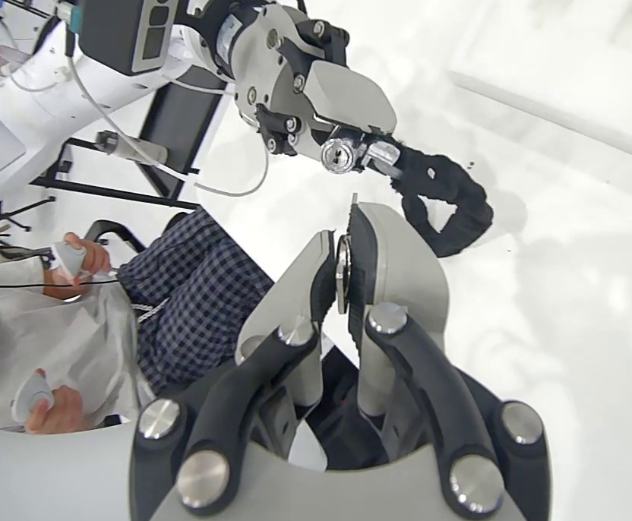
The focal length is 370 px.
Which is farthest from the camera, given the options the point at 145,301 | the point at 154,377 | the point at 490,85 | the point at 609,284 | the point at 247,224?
the point at 145,301

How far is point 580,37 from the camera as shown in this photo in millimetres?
301

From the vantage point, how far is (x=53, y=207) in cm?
269.4

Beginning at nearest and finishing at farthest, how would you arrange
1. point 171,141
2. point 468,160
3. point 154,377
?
point 468,160
point 154,377
point 171,141

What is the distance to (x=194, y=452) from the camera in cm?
6.6

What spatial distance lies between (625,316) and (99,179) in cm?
264.4

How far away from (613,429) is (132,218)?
7.439ft

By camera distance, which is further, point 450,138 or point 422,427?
point 450,138

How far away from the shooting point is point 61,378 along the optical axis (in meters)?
0.745

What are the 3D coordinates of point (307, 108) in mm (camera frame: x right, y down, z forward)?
(-8, -95, 223)

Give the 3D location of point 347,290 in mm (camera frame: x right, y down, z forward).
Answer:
(9, 10, 117)

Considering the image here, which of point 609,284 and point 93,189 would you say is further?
point 93,189

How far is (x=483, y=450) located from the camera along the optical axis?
6.1 centimetres

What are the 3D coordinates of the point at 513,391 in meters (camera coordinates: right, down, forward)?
(0.203, 0.139, 0.367)

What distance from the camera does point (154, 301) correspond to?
896 millimetres

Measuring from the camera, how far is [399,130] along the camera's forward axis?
457 mm

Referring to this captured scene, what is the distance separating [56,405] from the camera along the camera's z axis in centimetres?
70.6

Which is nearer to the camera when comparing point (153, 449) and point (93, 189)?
point (153, 449)

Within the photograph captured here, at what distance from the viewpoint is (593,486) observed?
318 millimetres

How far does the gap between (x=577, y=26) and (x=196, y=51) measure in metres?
0.357

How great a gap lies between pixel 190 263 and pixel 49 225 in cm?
247.2

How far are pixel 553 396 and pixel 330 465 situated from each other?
612mm

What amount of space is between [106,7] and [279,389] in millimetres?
201
